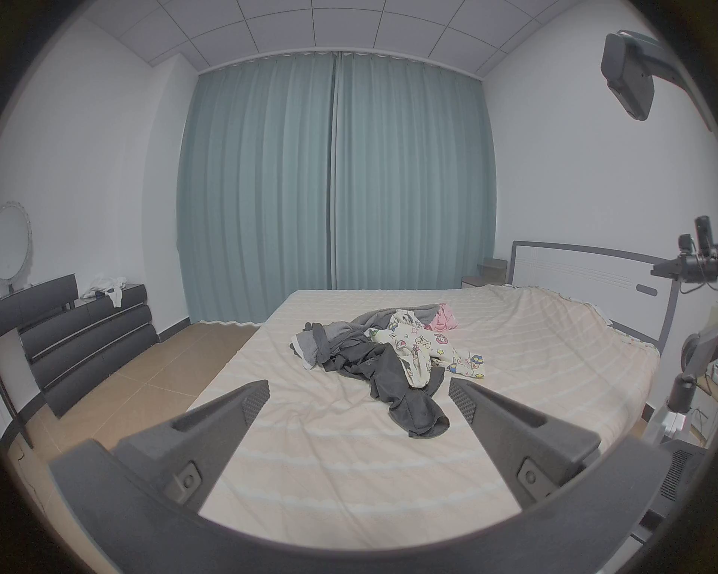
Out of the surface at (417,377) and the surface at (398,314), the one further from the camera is the surface at (398,314).
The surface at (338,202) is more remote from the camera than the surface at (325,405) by 117 centimeters.
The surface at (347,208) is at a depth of 161 centimeters.
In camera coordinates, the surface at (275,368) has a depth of 54 centimeters.
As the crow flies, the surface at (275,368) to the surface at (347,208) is 142 centimeters.
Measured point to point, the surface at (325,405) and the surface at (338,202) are 155 centimeters apart.
